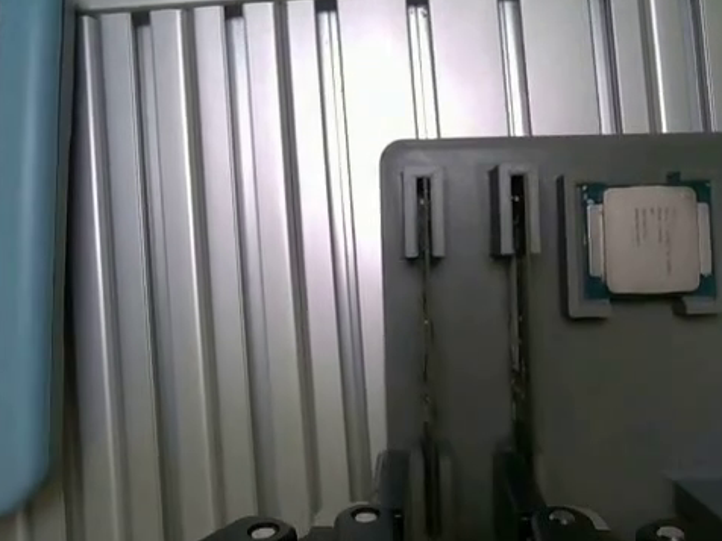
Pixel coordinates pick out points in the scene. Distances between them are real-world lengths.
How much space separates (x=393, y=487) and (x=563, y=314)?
0.494 feet

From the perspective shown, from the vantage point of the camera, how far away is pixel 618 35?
0.813 ft

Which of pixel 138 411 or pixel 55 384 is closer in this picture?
pixel 55 384

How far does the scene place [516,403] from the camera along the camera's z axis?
0.239 m

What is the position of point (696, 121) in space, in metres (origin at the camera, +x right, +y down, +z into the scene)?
(0.145, -0.064, 0.245)

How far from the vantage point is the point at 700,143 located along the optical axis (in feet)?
0.781

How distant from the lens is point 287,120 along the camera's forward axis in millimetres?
257

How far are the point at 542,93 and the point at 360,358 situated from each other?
0.138 metres

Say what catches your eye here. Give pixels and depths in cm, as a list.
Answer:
- silver processor chip [649, 238]: 22.6 cm
- holder [619, 406]: 24.0 cm
- thin dark strip [426, 328]: 24.4 cm

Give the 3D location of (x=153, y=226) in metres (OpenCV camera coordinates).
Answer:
(-0.088, -0.019, 0.261)

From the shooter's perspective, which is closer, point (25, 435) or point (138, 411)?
point (25, 435)

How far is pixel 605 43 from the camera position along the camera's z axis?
0.250m

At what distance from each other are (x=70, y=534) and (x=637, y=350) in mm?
249

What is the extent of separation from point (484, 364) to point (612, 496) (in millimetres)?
75

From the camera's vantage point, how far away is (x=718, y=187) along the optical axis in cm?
22.8

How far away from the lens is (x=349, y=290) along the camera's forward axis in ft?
0.839

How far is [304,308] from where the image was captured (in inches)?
10.13
